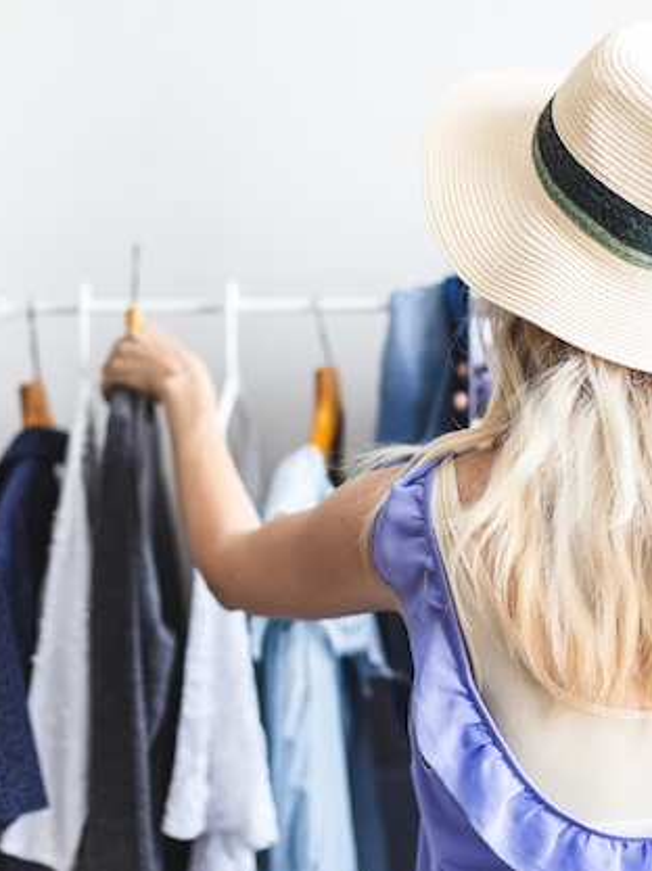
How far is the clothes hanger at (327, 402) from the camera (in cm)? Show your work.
Edge pixels: (313, 299), (337, 484)
Actual size ~ 23.5 cm
Size in the image = sqrt((337 - 313)**2 + (484 - 299)**2) = 187 px
Focal length ~ 1170 px
Distance from the camera = focal length * actual size / size in the image = 1170 * 23.5 / 187 = 147.0 cm
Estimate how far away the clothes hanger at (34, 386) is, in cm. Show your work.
Edge pixels: (26, 300), (47, 429)
Actual size ~ 16.3 cm
Size in the image = sqrt((47 - 26)**2 + (429 - 300)**2) = 131 px
Distance from the camera = focal length * actual size / size in the image = 1170 * 16.3 / 131 = 145.6 cm
